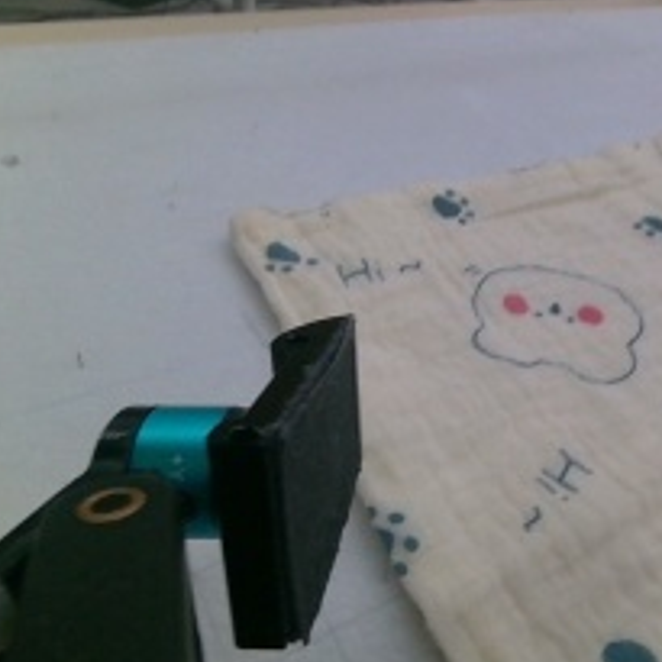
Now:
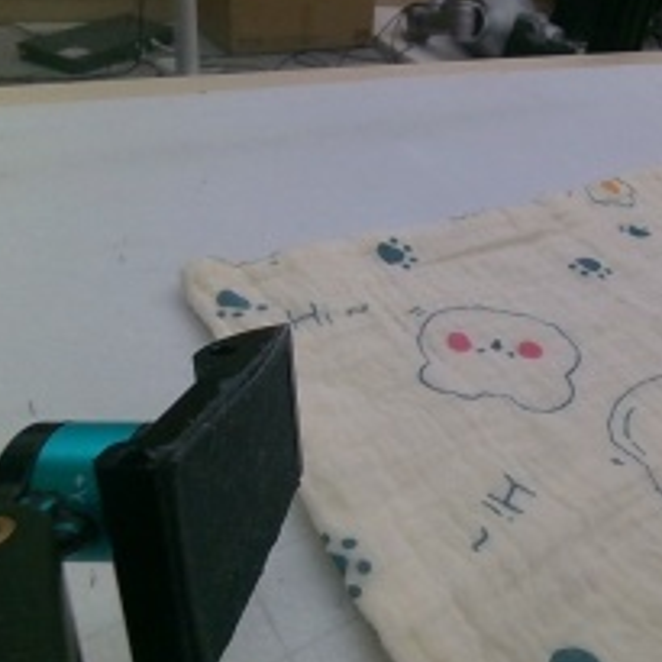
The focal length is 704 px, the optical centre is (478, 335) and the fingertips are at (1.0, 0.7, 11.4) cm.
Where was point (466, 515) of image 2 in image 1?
[518, 492]
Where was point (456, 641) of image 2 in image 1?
[505, 626]
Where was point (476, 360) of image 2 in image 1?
[533, 324]
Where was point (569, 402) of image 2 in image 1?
[631, 373]
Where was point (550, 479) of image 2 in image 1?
[608, 457]
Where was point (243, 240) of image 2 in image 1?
[294, 188]
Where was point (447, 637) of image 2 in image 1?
[495, 622]
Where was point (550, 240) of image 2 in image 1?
[615, 197]
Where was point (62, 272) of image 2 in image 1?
[113, 219]
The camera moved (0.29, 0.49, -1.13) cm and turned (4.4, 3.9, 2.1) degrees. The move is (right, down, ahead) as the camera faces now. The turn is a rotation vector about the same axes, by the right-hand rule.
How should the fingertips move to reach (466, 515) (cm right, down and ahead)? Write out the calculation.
Match in image 1: (518, 492)
Lens distortion: small
With the camera's turn undone = (518, 492) rotated by (-4.4, -3.9, -2.1) degrees = (477, 549)
Shift in y = 549 − 515 = 34 px
Pixels from centre = 549 − 335 = 214 px
Depth = (focal length × move down − pixels from centre × move ahead) ÷ shift = (704 × 0.49 − 214 × (-1.13)) ÷ 34 = (344.96 − (-241.82)) ÷ 34 = 586.78 ÷ 34 = 17.3 cm
Right of the camera = (x − centre x) × depth ÷ focal length = (466 − 478) × 17.3 ÷ 704 = -0.3 cm
Down from the camera = (y − centre y) × depth ÷ focal length = (515 − 335) × 17.3 ÷ 704 = 4.4 cm
From the fingertips = (right, down, depth) − fingertips = (-0.3, 4.4, 17.3) − (1.0, 0.7, 11.4) = (-1.3, 3.7, 5.9) cm
Between the fingers? no
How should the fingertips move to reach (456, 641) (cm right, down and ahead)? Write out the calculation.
Match in image 1: (505, 626)
Lens distortion: small
With the camera's turn undone = (505, 626) rotated by (-4.4, -3.9, -2.1) degrees = (469, 691)
Shift in y = 691 − 641 = 50 px
Pixels from centre = 691 − 335 = 356 px
Depth = (focal length × move down − pixels from centre × move ahead) ÷ shift = (704 × 0.49 − 356 × (-1.13)) ÷ 50 = (344.96 − (-402.28)) ÷ 50 = 747.24 ÷ 50 = 14.9 cm
Right of the camera = (x − centre x) × depth ÷ focal length = (456 − 478) × 14.9 ÷ 704 = -0.5 cm
Down from the camera = (y − centre y) × depth ÷ focal length = (641 − 335) × 14.9 ÷ 704 = 6.5 cm
From the fingertips = (right, down, depth) − fingertips = (-0.5, 6.5, 14.9) − (1.0, 0.7, 11.4) = (-1.5, 5.8, 3.5) cm
Between the fingers? no
